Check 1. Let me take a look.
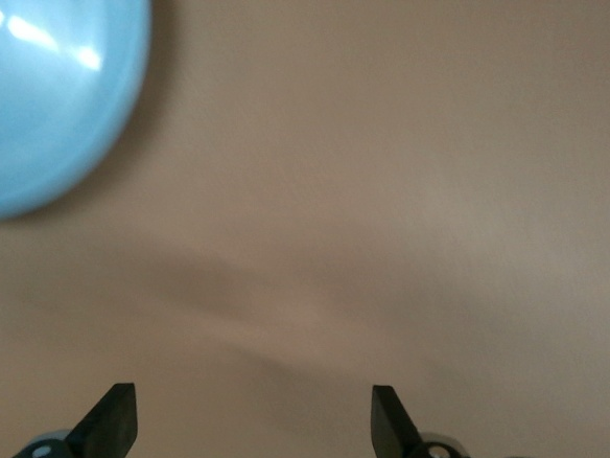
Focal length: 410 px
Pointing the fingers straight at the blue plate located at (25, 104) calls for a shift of 12 cm to the left and 13 cm up.
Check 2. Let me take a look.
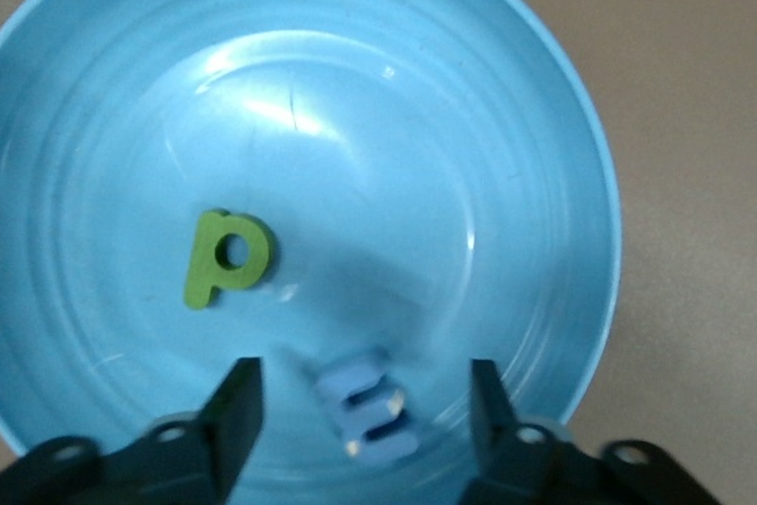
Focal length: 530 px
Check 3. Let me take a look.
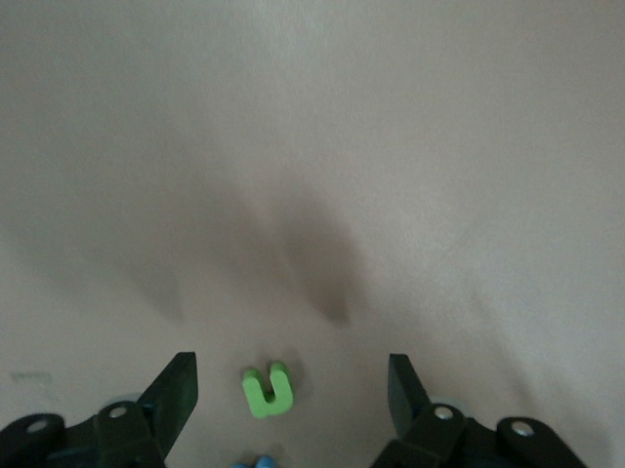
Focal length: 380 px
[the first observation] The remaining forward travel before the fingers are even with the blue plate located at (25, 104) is 5 cm.
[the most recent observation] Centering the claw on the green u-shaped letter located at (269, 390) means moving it 1 cm to the left and 2 cm down.
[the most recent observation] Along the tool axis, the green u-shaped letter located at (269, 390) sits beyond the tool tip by 3 cm.
